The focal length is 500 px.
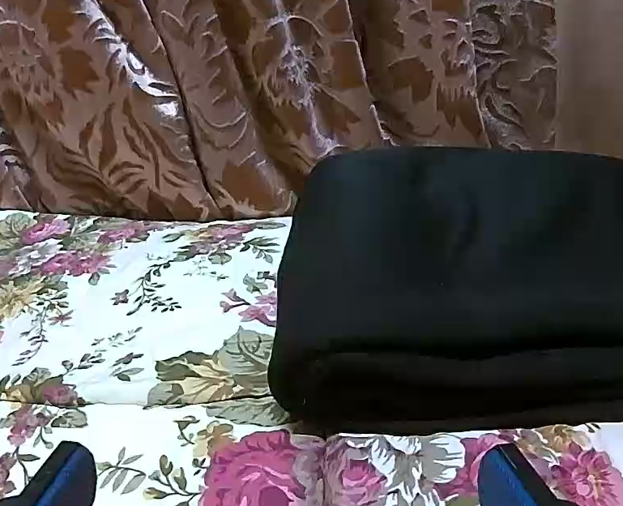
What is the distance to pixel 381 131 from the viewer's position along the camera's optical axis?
1.491ft

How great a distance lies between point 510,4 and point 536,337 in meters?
0.371

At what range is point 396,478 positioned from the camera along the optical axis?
172 mm

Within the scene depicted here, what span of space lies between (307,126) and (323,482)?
0.348 metres

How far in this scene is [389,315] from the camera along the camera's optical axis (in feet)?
0.621

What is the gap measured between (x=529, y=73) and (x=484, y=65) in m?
0.047

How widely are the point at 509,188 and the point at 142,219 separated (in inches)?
14.89

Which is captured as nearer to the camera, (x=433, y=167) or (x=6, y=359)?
(x=6, y=359)

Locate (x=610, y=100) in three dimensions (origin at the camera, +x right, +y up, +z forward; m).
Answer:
(0.260, 0.139, 0.363)

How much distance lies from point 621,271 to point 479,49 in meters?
0.301

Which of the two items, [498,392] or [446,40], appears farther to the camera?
[446,40]

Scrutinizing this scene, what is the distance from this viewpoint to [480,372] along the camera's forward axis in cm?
18.3

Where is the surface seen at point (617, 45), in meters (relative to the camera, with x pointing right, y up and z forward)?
(0.259, 0.181, 0.336)

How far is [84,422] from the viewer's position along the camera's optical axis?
202 millimetres

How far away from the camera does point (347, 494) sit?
0.168 m

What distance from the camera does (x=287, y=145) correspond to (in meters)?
0.467

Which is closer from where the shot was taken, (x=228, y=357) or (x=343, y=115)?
(x=228, y=357)

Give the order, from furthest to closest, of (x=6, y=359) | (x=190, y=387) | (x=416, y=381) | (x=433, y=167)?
(x=433, y=167), (x=6, y=359), (x=190, y=387), (x=416, y=381)

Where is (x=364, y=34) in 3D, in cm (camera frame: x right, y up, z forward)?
(5.0, 20.3, 42.7)

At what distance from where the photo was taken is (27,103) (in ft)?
1.457

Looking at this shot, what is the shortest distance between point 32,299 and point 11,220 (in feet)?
0.705

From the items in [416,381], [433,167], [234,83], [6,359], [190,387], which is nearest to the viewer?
[416,381]

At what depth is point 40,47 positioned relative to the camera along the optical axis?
398 millimetres
